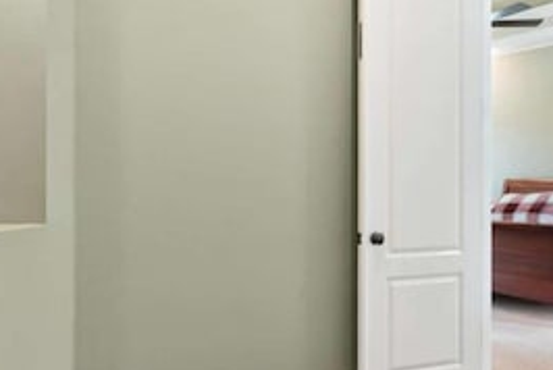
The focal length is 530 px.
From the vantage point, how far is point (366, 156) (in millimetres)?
2635

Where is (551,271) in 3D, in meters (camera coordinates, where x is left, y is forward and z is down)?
(-2.30, 5.03, 0.76)

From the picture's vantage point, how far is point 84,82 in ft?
6.50

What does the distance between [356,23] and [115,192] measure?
147 cm

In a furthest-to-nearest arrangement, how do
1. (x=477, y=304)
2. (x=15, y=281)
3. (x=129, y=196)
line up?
1. (x=477, y=304)
2. (x=129, y=196)
3. (x=15, y=281)

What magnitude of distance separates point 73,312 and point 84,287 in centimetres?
10

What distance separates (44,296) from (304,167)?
133cm

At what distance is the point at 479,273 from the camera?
9.74 feet

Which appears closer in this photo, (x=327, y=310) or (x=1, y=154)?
(x=1, y=154)

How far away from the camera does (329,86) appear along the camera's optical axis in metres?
2.67

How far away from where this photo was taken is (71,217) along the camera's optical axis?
6.32ft

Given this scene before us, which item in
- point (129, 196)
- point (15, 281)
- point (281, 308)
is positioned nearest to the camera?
point (15, 281)

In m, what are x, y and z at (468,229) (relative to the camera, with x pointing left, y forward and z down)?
(-0.95, 2.94, 0.24)

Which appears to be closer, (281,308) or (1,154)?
(1,154)

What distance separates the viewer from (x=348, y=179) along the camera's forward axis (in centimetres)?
270

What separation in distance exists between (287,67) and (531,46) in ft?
20.2

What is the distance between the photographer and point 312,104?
261 centimetres

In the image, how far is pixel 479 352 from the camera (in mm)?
2965

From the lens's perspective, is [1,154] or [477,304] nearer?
[1,154]

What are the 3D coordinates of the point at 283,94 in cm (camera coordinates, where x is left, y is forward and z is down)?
(-1, 252, -41)

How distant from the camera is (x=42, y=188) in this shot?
5.75 ft

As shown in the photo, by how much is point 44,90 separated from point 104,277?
2.49 ft

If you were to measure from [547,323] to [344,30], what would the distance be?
3545 millimetres
